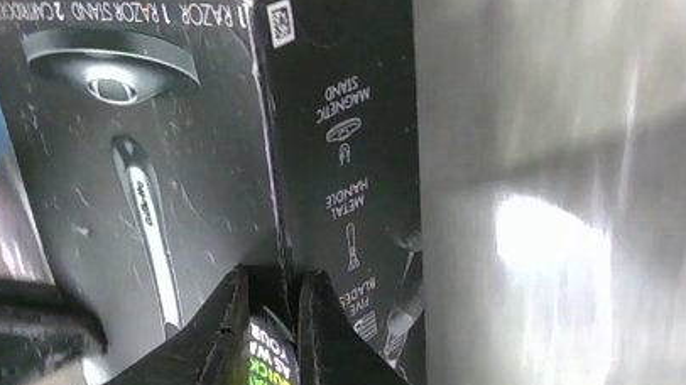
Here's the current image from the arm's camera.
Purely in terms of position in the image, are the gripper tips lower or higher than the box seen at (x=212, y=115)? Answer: Lower
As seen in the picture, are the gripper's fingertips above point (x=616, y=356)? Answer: Yes
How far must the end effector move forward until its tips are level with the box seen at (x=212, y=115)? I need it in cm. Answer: 1.1 cm
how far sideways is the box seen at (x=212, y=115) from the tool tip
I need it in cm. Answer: Left 1.1 cm
